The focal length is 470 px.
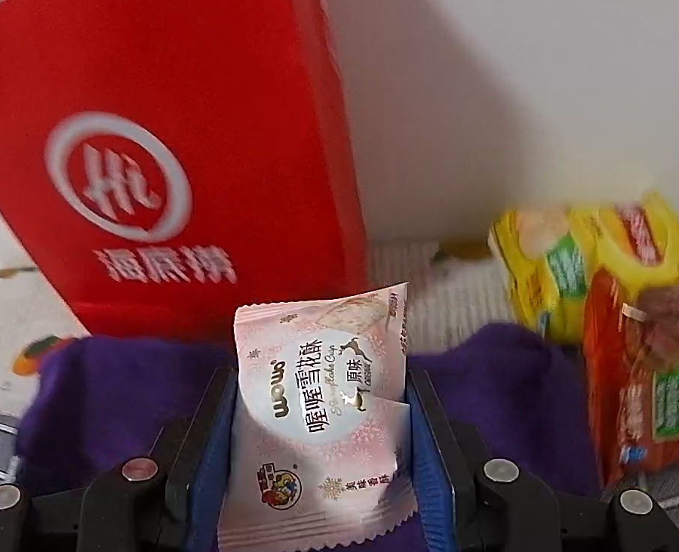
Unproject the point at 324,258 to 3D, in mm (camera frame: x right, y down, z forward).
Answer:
(-9, -10, 260)

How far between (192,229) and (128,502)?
19.4 cm

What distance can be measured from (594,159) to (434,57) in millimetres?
162

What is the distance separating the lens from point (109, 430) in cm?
28.3

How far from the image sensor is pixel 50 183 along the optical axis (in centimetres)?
22.5

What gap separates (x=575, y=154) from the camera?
0.335 metres

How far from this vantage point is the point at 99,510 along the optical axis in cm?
6.4

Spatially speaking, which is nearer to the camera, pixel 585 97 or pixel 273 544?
pixel 273 544

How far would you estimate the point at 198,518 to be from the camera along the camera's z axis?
0.074 m

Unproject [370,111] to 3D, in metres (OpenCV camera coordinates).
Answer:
(0.023, -0.119, 0.321)

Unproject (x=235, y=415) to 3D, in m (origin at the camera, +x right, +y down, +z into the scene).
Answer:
(-0.024, 0.033, 0.104)

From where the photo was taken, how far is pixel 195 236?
9.81 inches

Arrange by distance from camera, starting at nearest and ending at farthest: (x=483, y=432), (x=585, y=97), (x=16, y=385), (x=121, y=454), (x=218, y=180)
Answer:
(x=218, y=180) < (x=483, y=432) < (x=121, y=454) < (x=585, y=97) < (x=16, y=385)

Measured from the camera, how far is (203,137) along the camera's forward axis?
20.2 cm

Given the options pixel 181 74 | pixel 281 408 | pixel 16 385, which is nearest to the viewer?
pixel 281 408

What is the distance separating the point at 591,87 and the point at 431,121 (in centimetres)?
13.0

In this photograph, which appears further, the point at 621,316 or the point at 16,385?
the point at 16,385

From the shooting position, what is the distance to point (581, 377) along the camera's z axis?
240mm

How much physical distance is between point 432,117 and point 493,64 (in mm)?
60

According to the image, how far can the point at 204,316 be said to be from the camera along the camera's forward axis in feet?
0.990

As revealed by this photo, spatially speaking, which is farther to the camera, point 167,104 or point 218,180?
point 218,180

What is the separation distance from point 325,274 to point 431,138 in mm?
144

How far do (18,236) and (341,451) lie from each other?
0.282 m
